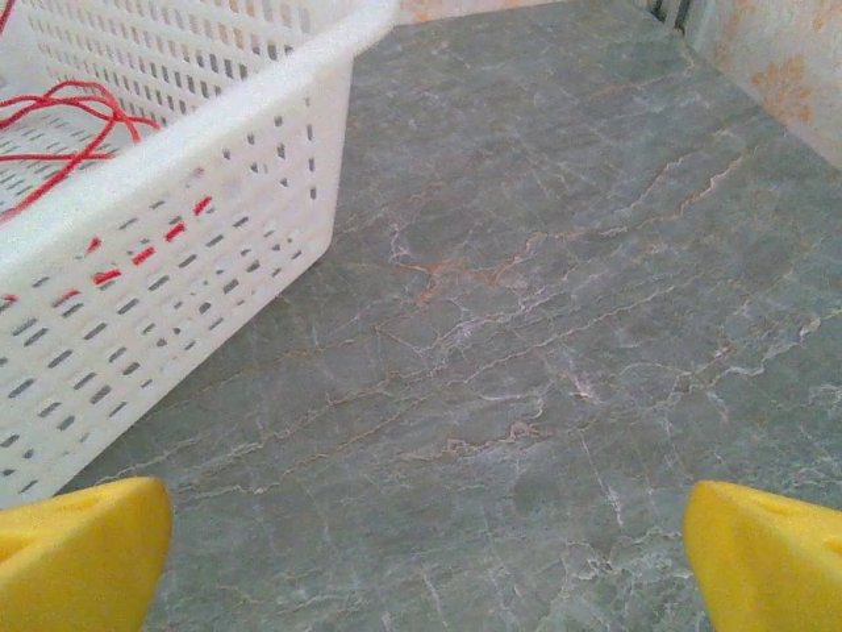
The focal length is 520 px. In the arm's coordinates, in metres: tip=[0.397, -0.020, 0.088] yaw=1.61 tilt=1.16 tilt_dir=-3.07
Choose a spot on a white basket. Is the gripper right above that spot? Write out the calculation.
White basket: at (88, 358)
Where the gripper would land: (450, 594)
Offset right in the picture ~ -0.092 m
Offset up in the picture ~ 0.047 m
Picture right, in the arm's axes = (cos(yaw), sin(yaw)) = (cos(1.61), sin(1.61)) = (-0.039, 0.999)
Picture up, in the arm's axes = (-sin(yaw), cos(yaw)) = (-0.999, -0.039)
Move = offset right * picture right + offset up * picture up = -0.092 * (-0.039, 0.999) + 0.047 * (-0.999, -0.039) = (-0.043, -0.094) m
Goal = tip + move = (0.397, -0.020) + (-0.043, -0.094) = (0.354, -0.114) m
Length of the move = sqrt((-0.043)**2 + (-0.094)**2) = 0.103 m
Lined up (within 0.02 m)? 0.103 >= 0.02, so no
